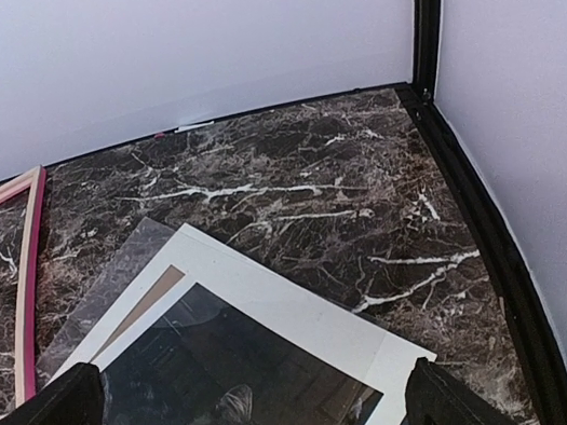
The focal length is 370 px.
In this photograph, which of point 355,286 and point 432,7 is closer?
point 355,286

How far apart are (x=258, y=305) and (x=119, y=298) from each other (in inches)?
6.25

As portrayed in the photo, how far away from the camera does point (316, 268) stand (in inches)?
14.35

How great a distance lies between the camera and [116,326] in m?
0.35

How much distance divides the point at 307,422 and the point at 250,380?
2.48 inches

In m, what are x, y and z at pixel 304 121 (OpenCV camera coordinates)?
(0.029, -0.126, 0.504)

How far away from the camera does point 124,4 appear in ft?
1.32

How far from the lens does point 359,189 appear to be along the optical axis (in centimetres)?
41.5

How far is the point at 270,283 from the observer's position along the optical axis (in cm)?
35.9

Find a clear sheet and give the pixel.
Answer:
[118,292]

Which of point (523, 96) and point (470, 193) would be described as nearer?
point (523, 96)

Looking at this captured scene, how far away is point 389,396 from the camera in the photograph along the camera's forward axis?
0.899 ft

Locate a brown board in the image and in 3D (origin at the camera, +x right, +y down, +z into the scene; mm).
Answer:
(161,292), at (-128, 86, 370)

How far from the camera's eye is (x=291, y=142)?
0.48 meters

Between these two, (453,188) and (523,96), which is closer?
(523,96)

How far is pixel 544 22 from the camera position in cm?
24.3

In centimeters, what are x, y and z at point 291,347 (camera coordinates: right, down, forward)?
(0.8, 12.1, 31.5)

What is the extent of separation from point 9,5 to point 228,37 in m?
0.33

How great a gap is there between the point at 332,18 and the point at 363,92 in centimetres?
11.9
